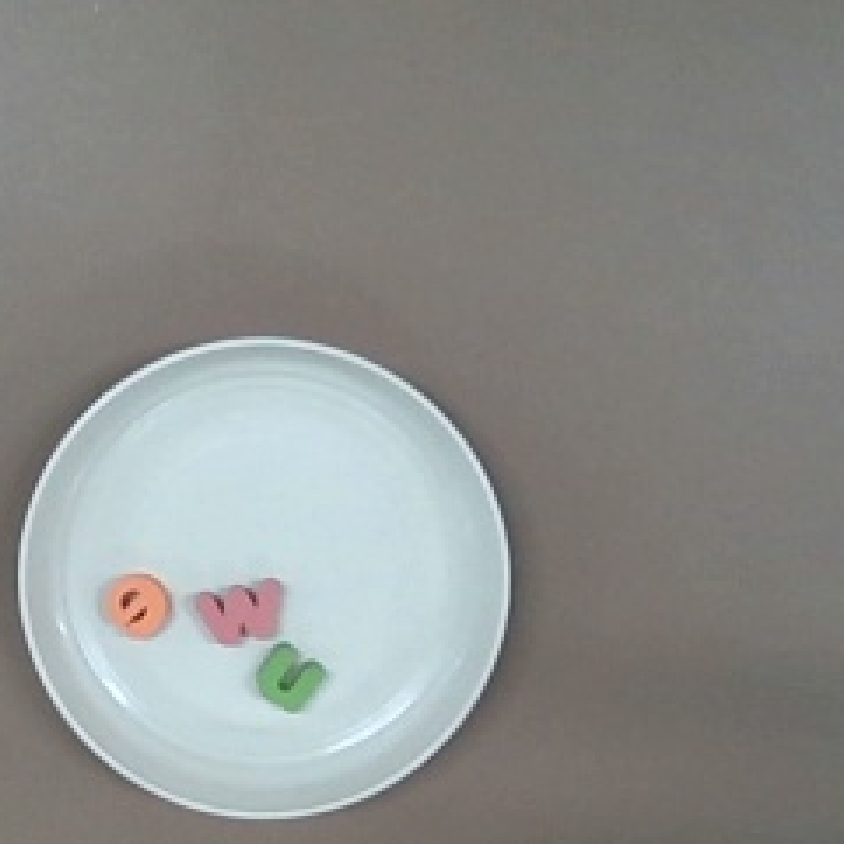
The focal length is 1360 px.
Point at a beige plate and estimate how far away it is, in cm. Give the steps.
Position in the image: (327, 467)
Edge pixels: (19, 577), (513, 577)
Size in the image = 513 - 19 = 494 px
Real size: about 20.0 cm
Depth = focal length * real size / size in the image = 1360 * 20.0 / 494 = 55.1 cm
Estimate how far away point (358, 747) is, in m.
0.57
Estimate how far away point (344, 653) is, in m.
0.57
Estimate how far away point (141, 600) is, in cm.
56.5
